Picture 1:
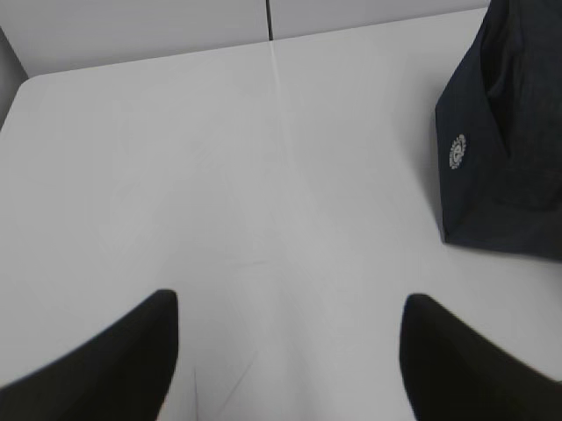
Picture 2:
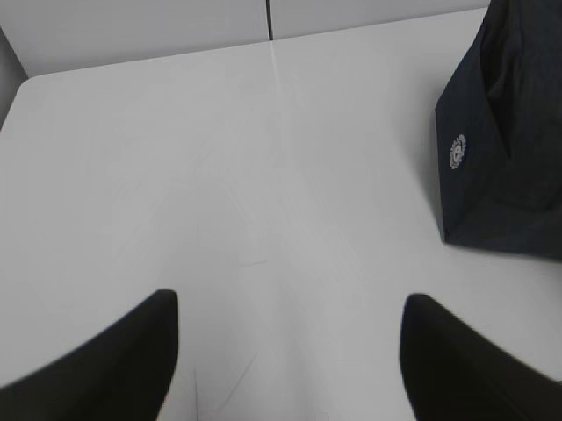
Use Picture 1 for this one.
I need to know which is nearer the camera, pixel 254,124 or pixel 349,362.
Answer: pixel 349,362
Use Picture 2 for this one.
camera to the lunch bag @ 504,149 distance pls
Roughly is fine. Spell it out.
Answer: twenty-nine centimetres
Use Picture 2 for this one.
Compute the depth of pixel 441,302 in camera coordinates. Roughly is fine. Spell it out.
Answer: thirty-six centimetres
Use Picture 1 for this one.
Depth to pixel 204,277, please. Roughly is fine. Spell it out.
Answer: thirty-nine centimetres
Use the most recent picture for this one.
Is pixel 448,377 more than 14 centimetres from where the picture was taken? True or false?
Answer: false
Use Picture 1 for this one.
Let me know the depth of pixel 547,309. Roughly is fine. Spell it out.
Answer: thirty-five centimetres
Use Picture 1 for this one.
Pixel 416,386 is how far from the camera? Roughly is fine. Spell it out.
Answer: eleven centimetres
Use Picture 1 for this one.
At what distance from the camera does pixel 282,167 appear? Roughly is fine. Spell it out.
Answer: forty-eight centimetres
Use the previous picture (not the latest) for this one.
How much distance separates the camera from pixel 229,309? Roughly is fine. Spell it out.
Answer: thirty-seven centimetres
